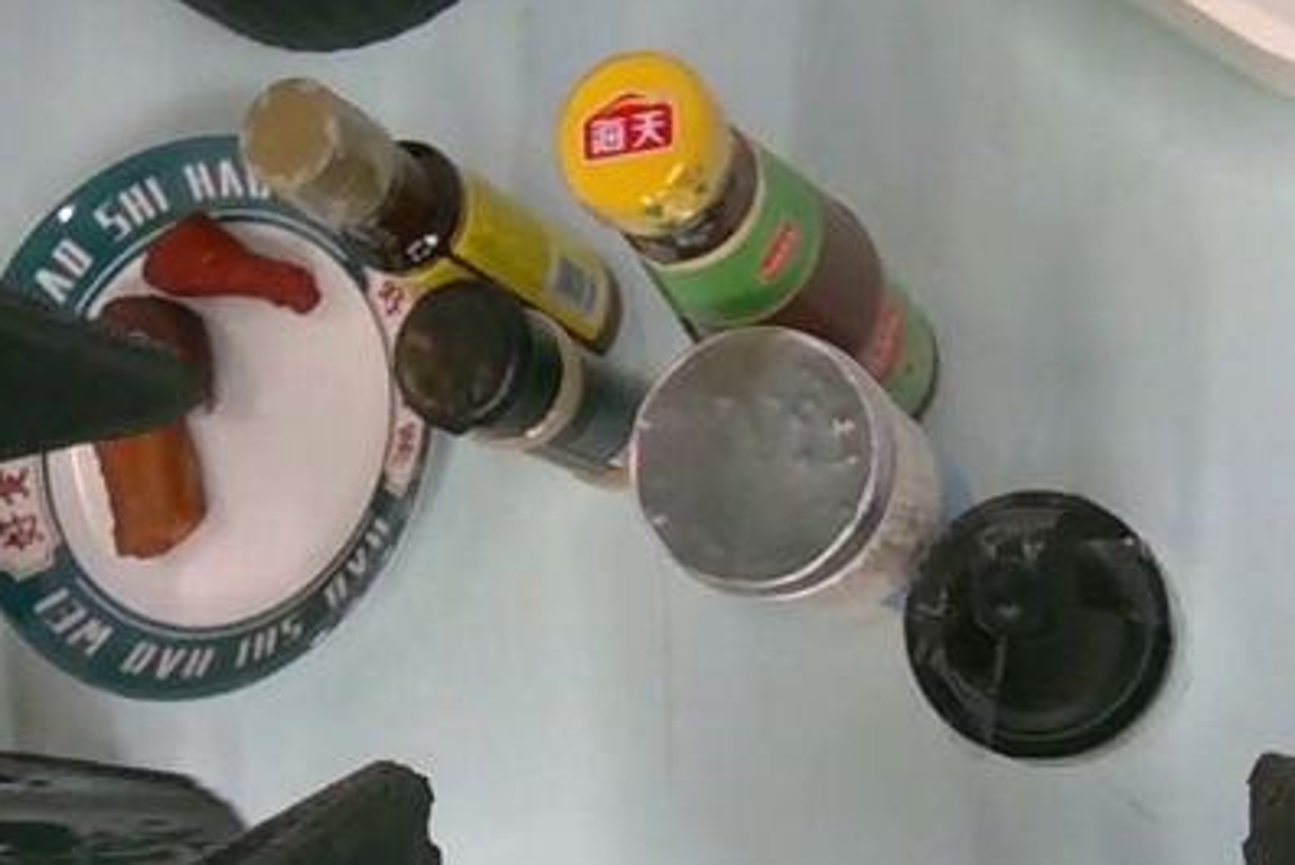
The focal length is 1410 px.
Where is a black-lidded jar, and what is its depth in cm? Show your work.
Pixel: (507, 386)
Endpoints: (497, 445), (541, 316)
Size in pixels = sqrt((541 - 497)**2 + (445 - 316)**2) = 136 px
True size ~ 3.7 cm
Depth = focal length * true size / size in pixels = 1410 * 3.7 / 136 = 38.4 cm
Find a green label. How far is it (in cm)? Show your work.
Pixel: (729, 288)
Endpoints: (694, 319), (808, 180)
Size in pixels = sqrt((808 - 694)**2 + (319 - 180)**2) = 180 px
True size ~ 4.0 cm
Depth = focal length * true size / size in pixels = 1410 * 4.0 / 180 = 31.3 cm
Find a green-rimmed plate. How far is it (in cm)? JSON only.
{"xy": [181, 625], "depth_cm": 49.7}
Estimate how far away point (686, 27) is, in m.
0.477
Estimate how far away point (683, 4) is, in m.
0.478
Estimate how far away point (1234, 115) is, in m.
0.427
